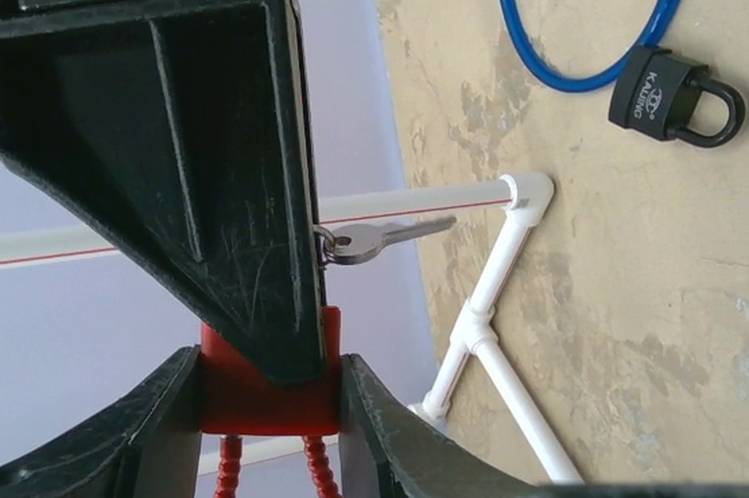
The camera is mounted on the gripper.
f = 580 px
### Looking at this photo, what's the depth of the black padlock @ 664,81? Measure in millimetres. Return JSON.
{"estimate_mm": 384}

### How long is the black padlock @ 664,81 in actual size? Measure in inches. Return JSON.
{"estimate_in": 3.4}

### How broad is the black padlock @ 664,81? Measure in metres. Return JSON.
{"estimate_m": 0.050}

